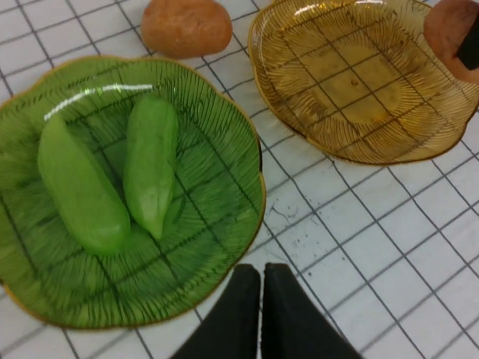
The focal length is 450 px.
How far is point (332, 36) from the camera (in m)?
0.541
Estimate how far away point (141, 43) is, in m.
0.504
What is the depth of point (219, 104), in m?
0.439
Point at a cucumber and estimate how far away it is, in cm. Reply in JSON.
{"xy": [90, 207], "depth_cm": 36.2}
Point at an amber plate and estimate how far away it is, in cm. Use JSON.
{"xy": [359, 88], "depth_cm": 51.4}
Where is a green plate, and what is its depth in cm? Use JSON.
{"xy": [84, 290], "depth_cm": 37.1}
